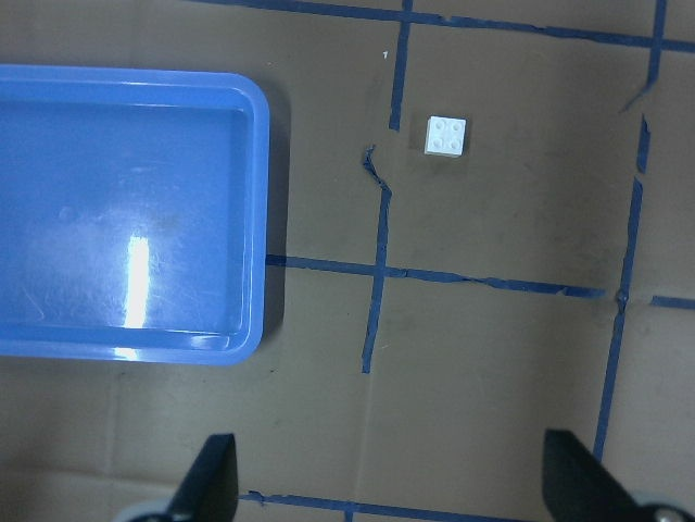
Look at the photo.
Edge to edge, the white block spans 3.4 cm.
